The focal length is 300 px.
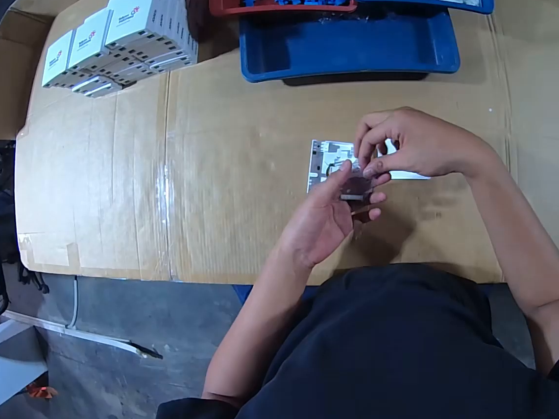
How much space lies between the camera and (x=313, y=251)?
38.7 centimetres

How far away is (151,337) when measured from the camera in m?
1.371

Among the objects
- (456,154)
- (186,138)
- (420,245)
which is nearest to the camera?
(456,154)

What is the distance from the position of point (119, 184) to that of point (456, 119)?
636mm

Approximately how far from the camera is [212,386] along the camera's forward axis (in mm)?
377

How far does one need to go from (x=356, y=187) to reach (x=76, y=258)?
62.2 cm

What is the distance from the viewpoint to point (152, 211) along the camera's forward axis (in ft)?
1.769

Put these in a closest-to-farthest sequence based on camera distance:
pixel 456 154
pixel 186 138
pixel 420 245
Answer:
pixel 456 154, pixel 420 245, pixel 186 138

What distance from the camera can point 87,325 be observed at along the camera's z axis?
1.457m

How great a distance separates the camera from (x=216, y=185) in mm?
513

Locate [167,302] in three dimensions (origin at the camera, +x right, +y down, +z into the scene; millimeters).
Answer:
(-555, 433, 1346)

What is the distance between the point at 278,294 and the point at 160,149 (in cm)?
35.0

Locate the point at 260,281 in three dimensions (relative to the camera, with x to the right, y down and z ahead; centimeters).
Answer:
(-2.6, 9.7, 39.8)

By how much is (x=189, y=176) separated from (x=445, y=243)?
45.5 centimetres

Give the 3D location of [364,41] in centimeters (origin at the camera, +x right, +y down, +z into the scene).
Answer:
(13.3, -28.9, 43.9)

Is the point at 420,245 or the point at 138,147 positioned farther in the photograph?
the point at 138,147

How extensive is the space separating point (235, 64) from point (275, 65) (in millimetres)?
78

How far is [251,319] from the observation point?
1.273ft

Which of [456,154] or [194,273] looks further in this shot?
[194,273]

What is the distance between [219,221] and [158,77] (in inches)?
12.43

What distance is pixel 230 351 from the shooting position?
38.5cm

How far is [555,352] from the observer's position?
189 mm
